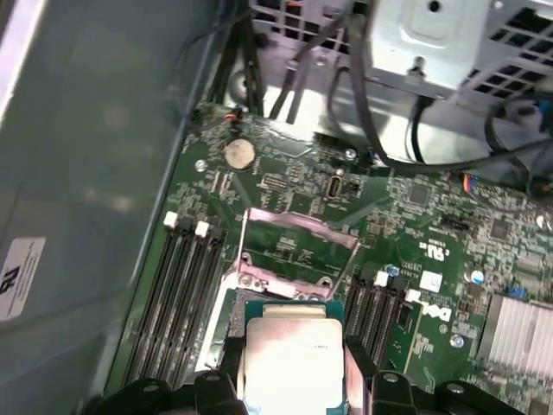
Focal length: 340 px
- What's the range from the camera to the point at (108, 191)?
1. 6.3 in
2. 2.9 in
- 1
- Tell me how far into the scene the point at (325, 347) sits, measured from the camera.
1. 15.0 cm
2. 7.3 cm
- 1
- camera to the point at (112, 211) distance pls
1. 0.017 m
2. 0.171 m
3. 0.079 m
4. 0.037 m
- 2
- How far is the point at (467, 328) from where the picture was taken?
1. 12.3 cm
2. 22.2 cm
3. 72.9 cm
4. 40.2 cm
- 2
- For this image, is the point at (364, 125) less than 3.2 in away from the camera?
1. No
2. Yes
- 1
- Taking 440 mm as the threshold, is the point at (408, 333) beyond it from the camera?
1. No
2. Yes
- 1
